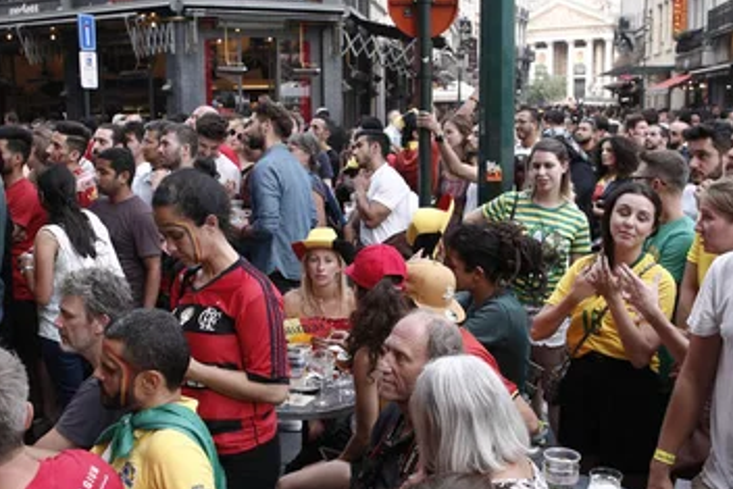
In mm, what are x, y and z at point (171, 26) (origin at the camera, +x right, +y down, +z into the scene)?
(-4373, -4898, 20354)

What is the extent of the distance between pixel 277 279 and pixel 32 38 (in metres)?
17.8

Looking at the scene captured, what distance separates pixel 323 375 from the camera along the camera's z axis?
4692mm

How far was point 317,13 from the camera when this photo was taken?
71.8 feet

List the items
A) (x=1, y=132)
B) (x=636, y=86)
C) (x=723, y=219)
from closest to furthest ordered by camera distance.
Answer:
(x=723, y=219), (x=1, y=132), (x=636, y=86)

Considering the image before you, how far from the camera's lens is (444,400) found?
7.80 ft

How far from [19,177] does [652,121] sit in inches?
395

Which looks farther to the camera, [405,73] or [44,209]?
[405,73]

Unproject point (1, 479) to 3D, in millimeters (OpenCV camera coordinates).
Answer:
(-913, 588, 2212)

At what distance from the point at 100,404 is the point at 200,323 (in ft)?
1.74

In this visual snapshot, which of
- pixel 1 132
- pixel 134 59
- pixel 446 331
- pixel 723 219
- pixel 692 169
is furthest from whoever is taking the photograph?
pixel 134 59

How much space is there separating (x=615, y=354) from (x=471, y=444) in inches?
79.4

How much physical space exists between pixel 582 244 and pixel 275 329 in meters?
2.76

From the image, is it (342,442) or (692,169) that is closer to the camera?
(342,442)

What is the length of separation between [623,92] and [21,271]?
5784 cm

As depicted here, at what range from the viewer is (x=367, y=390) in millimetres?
3731

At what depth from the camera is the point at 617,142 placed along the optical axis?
6554mm

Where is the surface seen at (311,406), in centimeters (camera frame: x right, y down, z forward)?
(-26, 78, 428)

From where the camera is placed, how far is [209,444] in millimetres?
2707

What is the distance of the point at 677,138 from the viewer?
39.7 feet

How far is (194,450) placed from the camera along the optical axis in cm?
257

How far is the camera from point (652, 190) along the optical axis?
4.66 meters

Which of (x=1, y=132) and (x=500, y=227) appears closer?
(x=500, y=227)
